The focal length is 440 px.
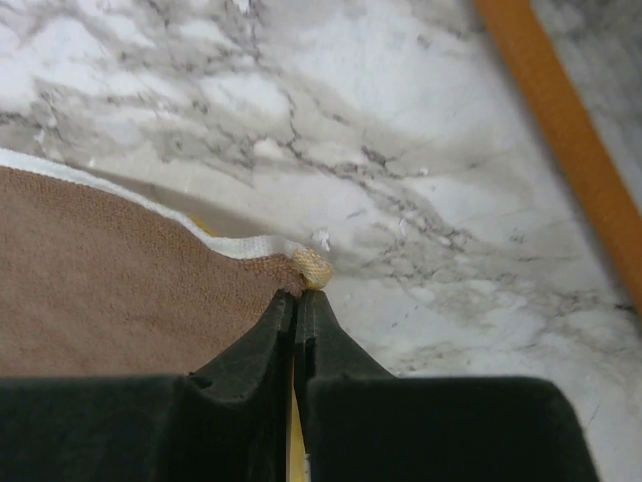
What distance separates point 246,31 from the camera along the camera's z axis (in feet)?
0.687

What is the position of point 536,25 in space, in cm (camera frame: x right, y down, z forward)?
(9.4, -9.4, 18.8)

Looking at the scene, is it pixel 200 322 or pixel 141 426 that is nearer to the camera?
pixel 141 426

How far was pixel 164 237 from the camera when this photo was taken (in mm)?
201

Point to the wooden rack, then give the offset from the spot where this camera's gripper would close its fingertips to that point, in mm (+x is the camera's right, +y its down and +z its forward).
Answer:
[595, 211], offset (131, -33, 46)

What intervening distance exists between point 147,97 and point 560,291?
22.6cm

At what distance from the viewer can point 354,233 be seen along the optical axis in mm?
215

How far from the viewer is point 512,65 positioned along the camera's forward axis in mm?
194

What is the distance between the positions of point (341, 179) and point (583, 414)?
6.83 inches

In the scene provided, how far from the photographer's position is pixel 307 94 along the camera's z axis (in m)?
0.211

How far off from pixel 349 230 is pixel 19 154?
6.28 inches

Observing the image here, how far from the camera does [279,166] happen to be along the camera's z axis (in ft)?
0.699

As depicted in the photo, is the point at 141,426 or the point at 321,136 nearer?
the point at 141,426

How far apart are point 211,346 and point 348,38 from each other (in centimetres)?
16.3

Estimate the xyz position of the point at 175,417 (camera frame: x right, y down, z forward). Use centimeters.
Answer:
(-1.1, 1.4, 3.3)

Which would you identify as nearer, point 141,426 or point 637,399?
point 141,426

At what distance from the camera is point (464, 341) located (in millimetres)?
219

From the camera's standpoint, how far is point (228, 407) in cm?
4.1
